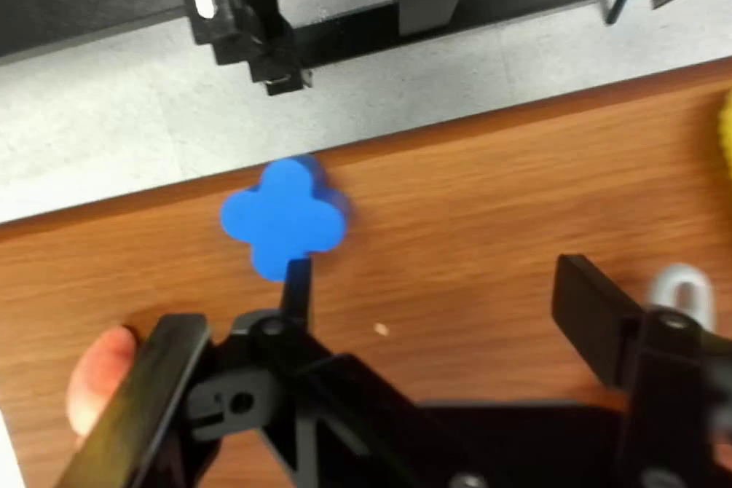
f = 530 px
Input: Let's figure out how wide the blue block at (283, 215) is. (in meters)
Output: 0.039 m
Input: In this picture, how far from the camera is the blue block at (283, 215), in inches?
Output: 8.2 in
